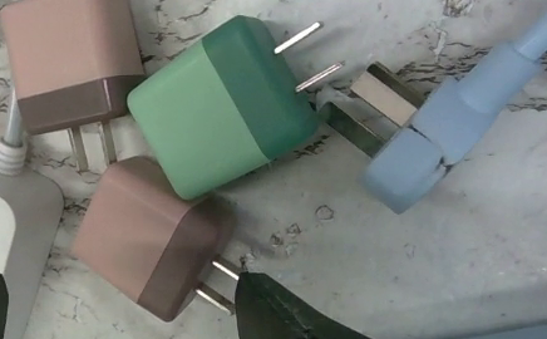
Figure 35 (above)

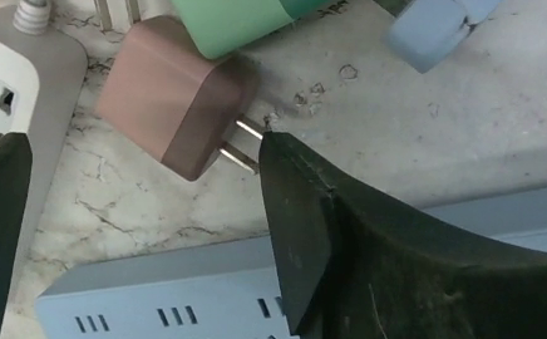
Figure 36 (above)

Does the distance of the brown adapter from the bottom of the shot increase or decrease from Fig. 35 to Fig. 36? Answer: Increase
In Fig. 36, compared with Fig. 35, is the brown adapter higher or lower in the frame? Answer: Higher
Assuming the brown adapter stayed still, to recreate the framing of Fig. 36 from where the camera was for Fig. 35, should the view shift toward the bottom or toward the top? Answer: Toward the bottom
